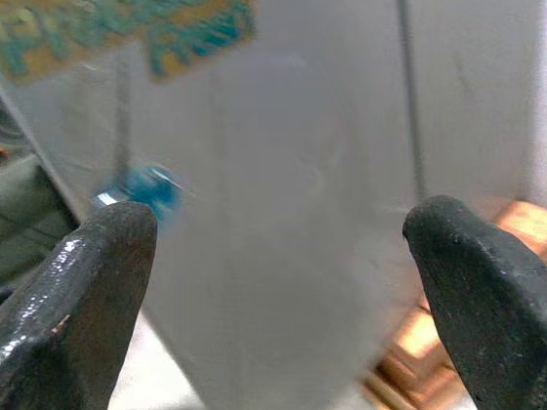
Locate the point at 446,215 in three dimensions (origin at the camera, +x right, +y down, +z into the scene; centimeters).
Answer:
(3.7, 0.2, 8.6)

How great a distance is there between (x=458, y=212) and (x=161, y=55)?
0.919 feet

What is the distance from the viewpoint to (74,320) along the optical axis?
0.197 ft

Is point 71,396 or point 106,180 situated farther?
point 106,180

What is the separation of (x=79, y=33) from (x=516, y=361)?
304 millimetres

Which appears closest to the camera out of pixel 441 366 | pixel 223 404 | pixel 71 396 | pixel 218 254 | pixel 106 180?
pixel 71 396

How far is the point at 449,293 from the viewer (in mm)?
85

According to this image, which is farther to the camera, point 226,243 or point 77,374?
point 226,243

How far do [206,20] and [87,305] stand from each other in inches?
12.09

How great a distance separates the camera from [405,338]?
757mm

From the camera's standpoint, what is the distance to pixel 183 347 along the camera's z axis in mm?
424

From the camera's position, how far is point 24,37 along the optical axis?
252mm

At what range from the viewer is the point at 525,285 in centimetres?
6.4

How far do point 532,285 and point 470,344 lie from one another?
21 mm

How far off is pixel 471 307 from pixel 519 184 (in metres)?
0.929

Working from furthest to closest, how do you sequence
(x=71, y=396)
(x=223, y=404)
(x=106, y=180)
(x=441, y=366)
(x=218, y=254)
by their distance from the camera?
(x=441, y=366) → (x=223, y=404) → (x=218, y=254) → (x=106, y=180) → (x=71, y=396)

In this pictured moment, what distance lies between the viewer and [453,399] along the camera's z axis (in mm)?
824

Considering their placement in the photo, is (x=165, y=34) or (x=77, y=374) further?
(x=165, y=34)

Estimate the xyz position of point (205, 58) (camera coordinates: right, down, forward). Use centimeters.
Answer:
(-5.8, -12.4, 32.7)

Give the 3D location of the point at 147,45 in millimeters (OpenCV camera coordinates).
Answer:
(-97, -123, 295)

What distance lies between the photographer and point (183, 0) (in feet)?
0.993

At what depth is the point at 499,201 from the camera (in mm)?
841

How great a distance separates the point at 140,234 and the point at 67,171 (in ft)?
0.771
